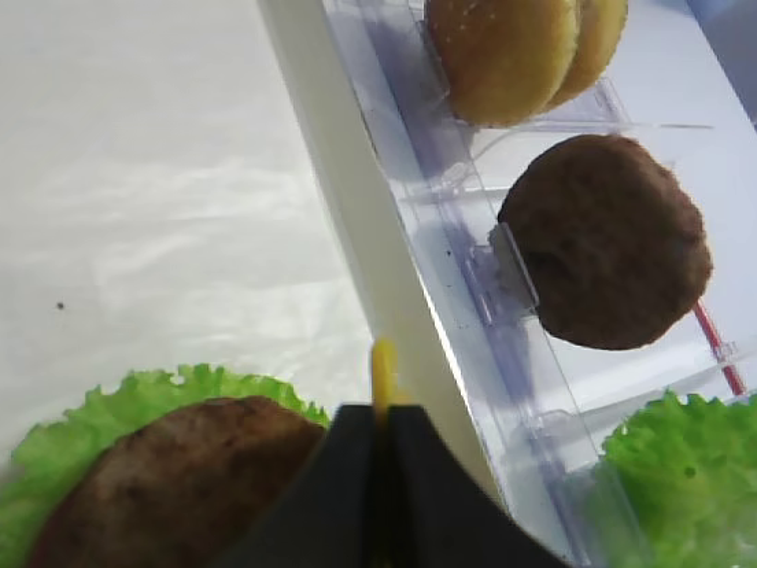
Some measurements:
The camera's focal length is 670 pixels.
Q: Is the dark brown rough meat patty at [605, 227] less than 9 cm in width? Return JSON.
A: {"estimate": true}
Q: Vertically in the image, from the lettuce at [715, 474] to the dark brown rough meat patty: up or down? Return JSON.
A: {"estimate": "up"}
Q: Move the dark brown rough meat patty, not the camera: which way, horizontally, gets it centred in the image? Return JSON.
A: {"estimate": "left"}
